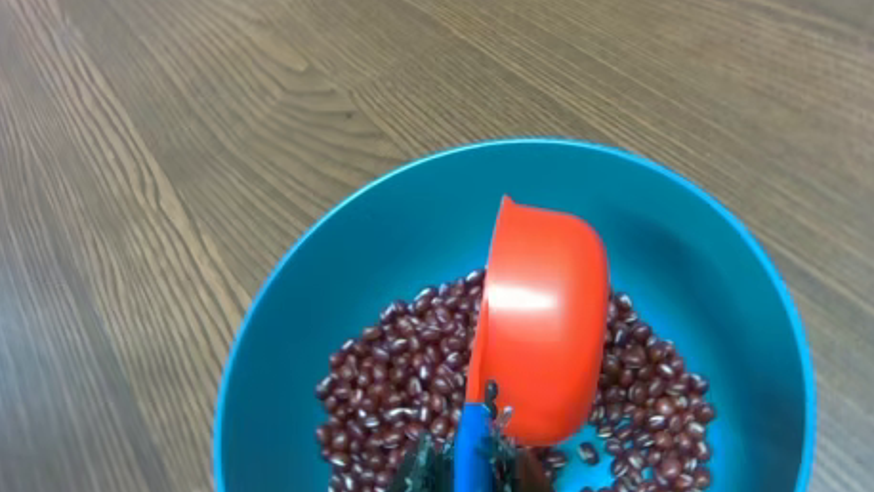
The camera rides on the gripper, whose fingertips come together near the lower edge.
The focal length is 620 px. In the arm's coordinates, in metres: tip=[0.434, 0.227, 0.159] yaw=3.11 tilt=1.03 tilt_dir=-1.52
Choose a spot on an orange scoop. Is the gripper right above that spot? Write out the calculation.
Orange scoop: at (541, 332)
Spot straight below the gripper: (490, 482)
Gap right in the image ≈ 0.008 m
Gap up in the image ≈ 0.038 m
Image right, in the arm's axes = (cos(yaw), sin(yaw)) = (cos(3.11), sin(3.11)) = (-1.000, 0.032)
Image up, in the arm's axes = (-sin(yaw), cos(yaw)) = (-0.032, -1.000)
Move = gap right × image right + gap up × image up = 0.008 × (-1.000, 0.032) + 0.038 × (-0.032, -1.000) = (-0.009, -0.038) m
New position = tip + move = (0.434, 0.227) + (-0.009, -0.038) = (0.425, 0.189) m
Length of the move = √((-0.009)² + (-0.038)²) = 0.039 m
Lined up (within 0.02 m)? 0.039 ≥ 0.02, so no
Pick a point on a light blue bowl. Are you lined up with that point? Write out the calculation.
Light blue bowl: at (395, 241)
Spot straight below the gripper: (490, 482)
Gap right in the image ≈ -0.050 m
Gap up in the image ≈ 0.112 m
Image right, in the arm's axes = (cos(yaw), sin(yaw)) = (cos(3.11), sin(3.11)) = (-1.000, 0.032)
Image up, in the arm's axes = (-sin(yaw), cos(yaw)) = (-0.032, -1.000)
Move = gap right × image right + gap up × image up = -0.050 × (-1.000, 0.032) + 0.112 × (-0.032, -1.000) = (0.046, -0.114) m
New position = tip + move = (0.434, 0.227) + (0.046, -0.114) = (0.480, 0.113) m
Length of the move = √(0.046² + (-0.114)²) = 0.123 m
Lined up (within 0.02 m)? 0.123 ≥ 0.02, so no
